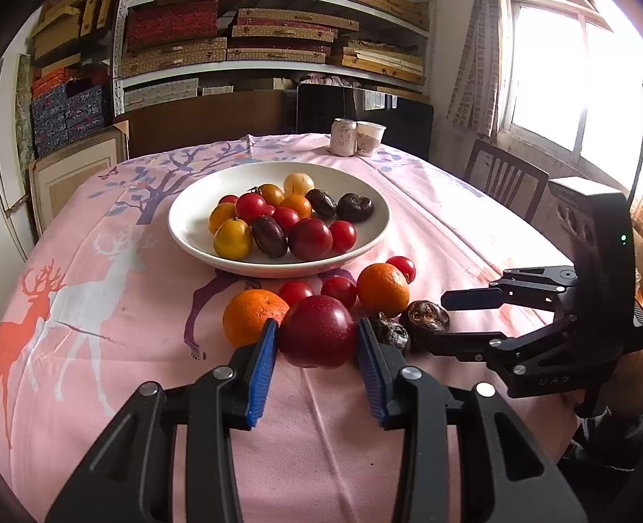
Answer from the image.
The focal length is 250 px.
Q1. The spot at (x=115, y=223) or the spot at (x=389, y=122): which one is nearer the camera?
A1. I'd say the spot at (x=115, y=223).

Q2. What's the z-distance of the spot at (x=306, y=58) from the camera?
A2. That's 103.0 cm.

Q3. Tell me the distance from the viewpoint to the spot at (x=155, y=258).
A3. Roughly 22.7 cm from the viewpoint.

Q4. whats closer to the camera the spot at (x=473, y=276) or the spot at (x=210, y=320)
A4. It's the spot at (x=210, y=320).

